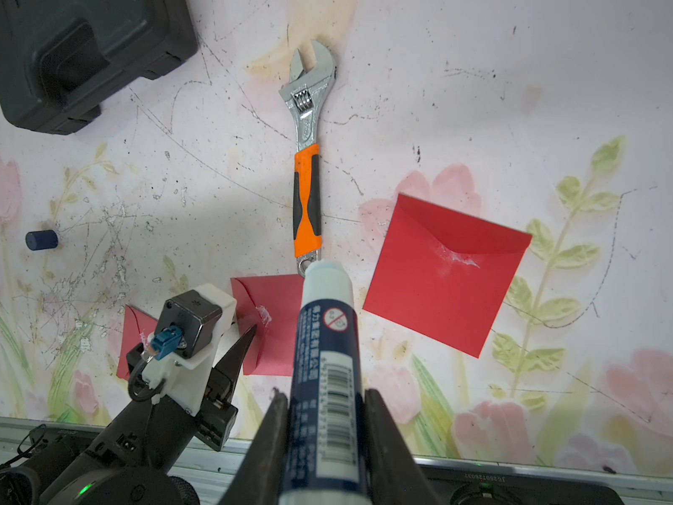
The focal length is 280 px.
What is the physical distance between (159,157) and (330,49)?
0.22 m

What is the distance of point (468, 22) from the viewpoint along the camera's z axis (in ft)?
0.73

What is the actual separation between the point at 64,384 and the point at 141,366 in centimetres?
39.0

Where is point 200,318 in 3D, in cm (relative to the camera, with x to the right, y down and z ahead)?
(-9.0, 4.0, 18.2)

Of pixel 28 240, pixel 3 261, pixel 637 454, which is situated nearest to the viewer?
pixel 637 454

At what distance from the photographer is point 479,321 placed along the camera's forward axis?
25.8cm

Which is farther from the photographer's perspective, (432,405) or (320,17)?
(432,405)

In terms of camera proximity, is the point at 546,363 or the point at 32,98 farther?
the point at 32,98

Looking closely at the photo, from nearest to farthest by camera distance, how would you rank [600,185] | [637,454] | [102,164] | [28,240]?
[600,185] → [637,454] → [102,164] → [28,240]

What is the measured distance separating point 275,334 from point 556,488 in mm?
290

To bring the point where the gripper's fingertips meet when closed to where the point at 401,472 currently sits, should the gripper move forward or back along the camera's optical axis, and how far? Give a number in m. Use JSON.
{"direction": "back", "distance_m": 0.036}

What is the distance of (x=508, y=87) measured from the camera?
8.82 inches

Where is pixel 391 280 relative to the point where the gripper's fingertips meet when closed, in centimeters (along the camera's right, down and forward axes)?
(5.6, -2.4, 17.6)

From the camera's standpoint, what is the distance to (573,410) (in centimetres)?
25.1

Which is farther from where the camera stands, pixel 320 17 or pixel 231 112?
pixel 231 112

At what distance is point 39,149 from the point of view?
14.54 inches

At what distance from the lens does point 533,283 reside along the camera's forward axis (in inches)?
9.54

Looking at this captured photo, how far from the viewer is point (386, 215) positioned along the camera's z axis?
26.3 centimetres

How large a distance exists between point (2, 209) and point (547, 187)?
2.328ft

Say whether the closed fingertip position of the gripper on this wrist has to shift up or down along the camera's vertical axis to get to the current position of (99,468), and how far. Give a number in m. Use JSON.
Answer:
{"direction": "down", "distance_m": 0.083}

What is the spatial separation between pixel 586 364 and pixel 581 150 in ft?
0.52

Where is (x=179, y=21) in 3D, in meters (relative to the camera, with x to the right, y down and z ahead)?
(-0.149, -0.204, 0.256)

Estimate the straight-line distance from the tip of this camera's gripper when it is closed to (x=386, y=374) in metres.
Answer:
0.21

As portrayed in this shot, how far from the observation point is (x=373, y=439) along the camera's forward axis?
2.81 inches

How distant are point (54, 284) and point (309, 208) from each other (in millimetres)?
432

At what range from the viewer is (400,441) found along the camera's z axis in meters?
0.07

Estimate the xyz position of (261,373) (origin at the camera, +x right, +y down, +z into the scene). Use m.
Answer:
(-0.088, 0.131, 0.329)
